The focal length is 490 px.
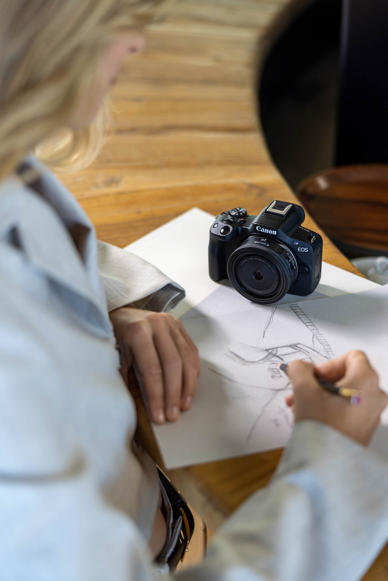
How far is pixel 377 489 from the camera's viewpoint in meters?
0.36

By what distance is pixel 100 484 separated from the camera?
0.36m

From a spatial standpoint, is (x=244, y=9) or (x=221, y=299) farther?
(x=244, y=9)

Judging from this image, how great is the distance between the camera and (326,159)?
2143 millimetres

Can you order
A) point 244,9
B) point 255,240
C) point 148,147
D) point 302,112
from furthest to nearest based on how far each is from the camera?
point 302,112 > point 244,9 > point 148,147 > point 255,240

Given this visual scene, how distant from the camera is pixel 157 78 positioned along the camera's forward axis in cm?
114

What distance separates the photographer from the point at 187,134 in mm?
987

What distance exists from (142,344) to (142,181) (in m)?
0.46

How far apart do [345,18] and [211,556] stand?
4.40 feet

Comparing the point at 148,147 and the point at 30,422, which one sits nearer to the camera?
the point at 30,422

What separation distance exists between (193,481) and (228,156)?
0.68 metres

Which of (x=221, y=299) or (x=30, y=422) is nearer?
(x=30, y=422)

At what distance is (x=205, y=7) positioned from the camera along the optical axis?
1329 millimetres

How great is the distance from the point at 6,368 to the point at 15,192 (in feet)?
0.40

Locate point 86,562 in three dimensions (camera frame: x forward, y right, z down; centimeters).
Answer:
(29, -6, 16)

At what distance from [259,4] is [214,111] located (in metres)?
0.51

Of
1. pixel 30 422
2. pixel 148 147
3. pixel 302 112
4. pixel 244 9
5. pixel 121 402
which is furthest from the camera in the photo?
pixel 302 112

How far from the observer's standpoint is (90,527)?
0.94ft

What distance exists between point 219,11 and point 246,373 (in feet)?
3.87

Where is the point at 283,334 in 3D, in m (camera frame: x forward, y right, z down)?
(0.54, 0.10, 0.05)

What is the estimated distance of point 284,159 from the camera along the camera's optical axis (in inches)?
83.4

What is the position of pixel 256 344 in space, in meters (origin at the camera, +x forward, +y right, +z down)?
(0.53, 0.07, 0.06)

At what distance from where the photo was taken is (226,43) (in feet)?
4.06
